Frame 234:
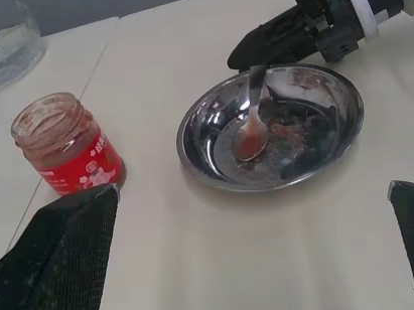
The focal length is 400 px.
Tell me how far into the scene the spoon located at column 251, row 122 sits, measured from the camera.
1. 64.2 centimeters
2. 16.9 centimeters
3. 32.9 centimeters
3. 32.9 centimeters
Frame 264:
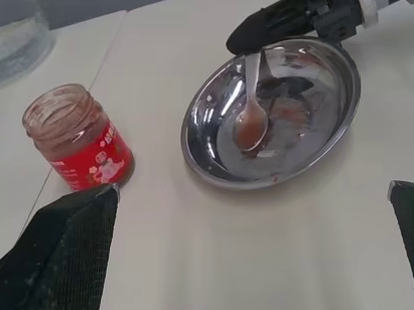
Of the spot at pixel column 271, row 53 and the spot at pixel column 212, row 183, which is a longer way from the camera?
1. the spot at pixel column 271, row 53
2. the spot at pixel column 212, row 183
1. the spot at pixel column 271, row 53
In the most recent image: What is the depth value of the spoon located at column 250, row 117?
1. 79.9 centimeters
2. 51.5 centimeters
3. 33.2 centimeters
3. 33.2 centimeters
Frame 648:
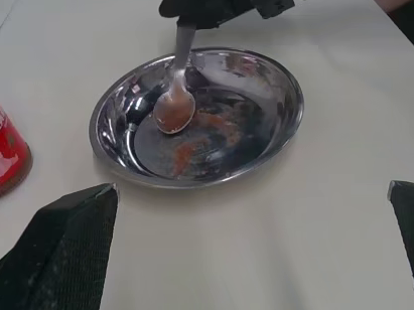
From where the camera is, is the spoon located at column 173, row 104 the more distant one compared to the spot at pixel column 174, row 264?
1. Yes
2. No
1. Yes
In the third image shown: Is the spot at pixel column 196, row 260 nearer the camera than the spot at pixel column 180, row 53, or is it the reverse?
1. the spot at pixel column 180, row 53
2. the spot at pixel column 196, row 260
2. the spot at pixel column 196, row 260
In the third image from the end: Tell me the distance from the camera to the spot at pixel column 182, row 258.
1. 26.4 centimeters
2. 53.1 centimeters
1. 26.4 centimeters
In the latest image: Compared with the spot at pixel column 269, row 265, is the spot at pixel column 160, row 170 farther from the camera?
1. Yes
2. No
1. Yes
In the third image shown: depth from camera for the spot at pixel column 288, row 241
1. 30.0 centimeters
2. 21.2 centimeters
2. 21.2 centimeters
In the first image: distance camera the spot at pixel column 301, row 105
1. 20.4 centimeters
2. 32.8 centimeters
2. 32.8 centimeters
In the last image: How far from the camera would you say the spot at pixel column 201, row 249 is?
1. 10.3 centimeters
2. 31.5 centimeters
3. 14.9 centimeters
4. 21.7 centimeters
4. 21.7 centimeters
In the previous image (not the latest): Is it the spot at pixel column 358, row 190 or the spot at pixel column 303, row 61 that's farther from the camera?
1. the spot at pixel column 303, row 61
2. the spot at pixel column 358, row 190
1. the spot at pixel column 303, row 61
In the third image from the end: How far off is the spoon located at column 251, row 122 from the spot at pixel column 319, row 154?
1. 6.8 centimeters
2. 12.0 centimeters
1. 6.8 centimeters
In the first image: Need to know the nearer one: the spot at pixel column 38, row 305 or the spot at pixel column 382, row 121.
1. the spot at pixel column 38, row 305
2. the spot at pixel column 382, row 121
1. the spot at pixel column 38, row 305
